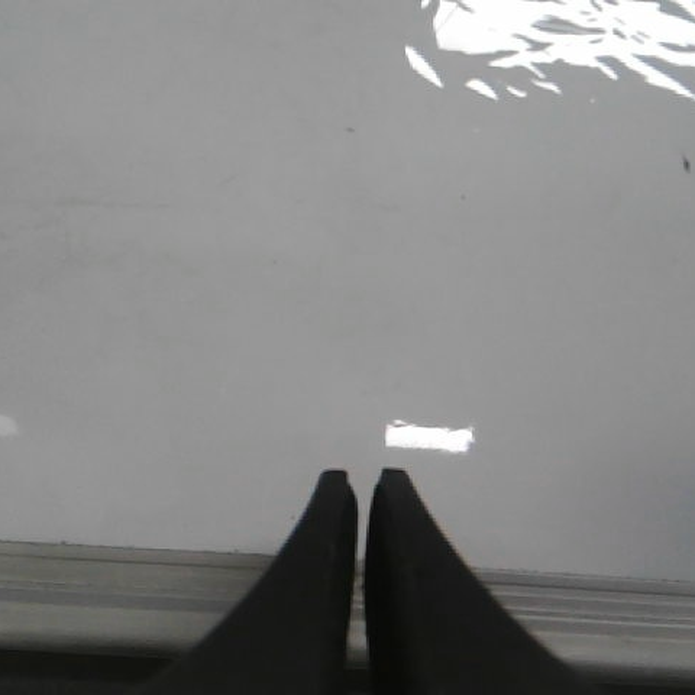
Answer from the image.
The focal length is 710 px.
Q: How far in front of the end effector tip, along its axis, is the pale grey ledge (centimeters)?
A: 1.3 centimetres
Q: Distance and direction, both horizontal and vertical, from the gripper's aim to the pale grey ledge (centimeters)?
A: left 5.3 centimetres, down 2.6 centimetres
